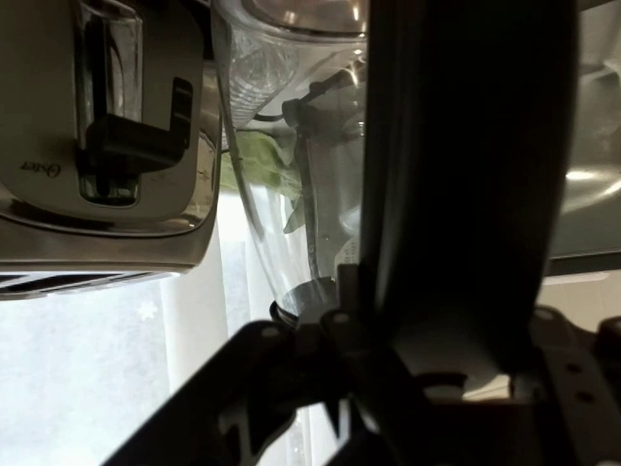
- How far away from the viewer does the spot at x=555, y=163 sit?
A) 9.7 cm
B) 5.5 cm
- A)
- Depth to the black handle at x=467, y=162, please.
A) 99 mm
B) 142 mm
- A)
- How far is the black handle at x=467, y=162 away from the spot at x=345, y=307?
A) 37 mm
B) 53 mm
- B)
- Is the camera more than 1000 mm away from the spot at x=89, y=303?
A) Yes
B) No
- B)
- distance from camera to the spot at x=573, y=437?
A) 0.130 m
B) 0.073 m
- B)
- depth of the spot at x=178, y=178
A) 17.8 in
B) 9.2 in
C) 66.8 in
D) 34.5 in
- B)
